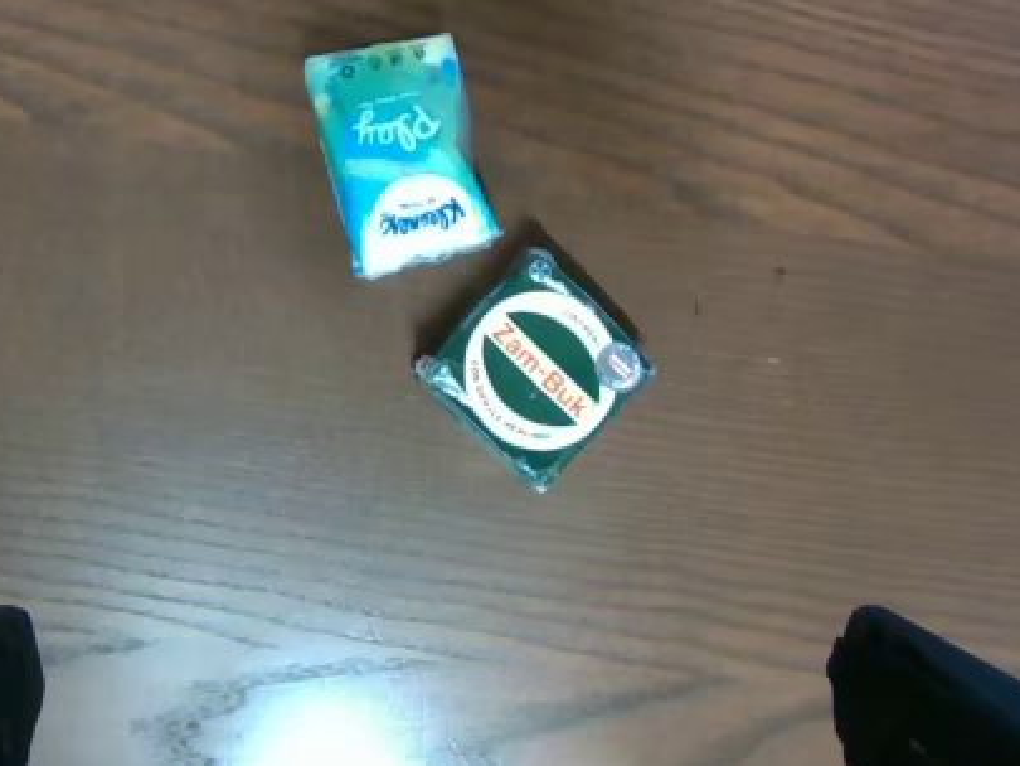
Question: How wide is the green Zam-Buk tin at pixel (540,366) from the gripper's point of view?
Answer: 2.5 in

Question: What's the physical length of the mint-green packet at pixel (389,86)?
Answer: 2.9 in

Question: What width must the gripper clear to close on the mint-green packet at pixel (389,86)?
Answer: 1.9 in

